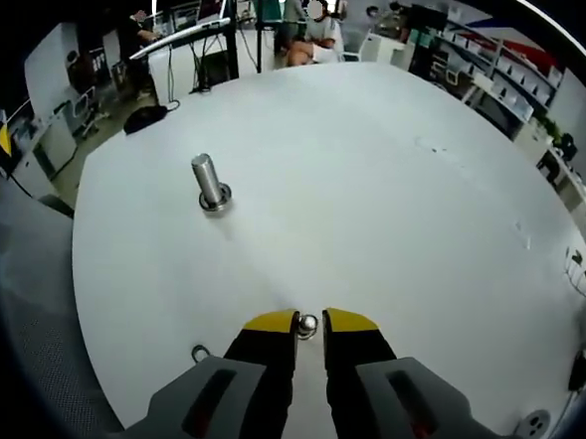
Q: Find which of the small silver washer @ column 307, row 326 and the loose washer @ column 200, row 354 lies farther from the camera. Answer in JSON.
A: {"estimate": "loose washer"}
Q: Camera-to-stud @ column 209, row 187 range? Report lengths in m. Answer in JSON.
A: {"estimate_m": 0.18}
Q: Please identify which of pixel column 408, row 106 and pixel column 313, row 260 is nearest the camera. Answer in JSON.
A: {"estimate": "pixel column 313, row 260"}
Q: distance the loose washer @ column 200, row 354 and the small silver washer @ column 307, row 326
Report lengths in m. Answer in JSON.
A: {"estimate_m": 0.10}
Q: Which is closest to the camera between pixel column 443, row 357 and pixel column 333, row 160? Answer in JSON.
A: {"estimate": "pixel column 443, row 357"}
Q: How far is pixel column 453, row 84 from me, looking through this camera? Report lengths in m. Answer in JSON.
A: {"estimate_m": 2.68}
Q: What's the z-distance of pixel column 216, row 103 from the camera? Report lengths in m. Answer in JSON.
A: {"estimate_m": 0.37}
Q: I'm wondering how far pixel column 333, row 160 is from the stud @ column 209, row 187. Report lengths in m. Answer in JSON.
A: {"estimate_m": 0.16}
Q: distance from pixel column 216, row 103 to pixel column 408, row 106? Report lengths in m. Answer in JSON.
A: {"estimate_m": 0.44}
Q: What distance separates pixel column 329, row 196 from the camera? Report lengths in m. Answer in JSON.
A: {"estimate_m": 0.23}
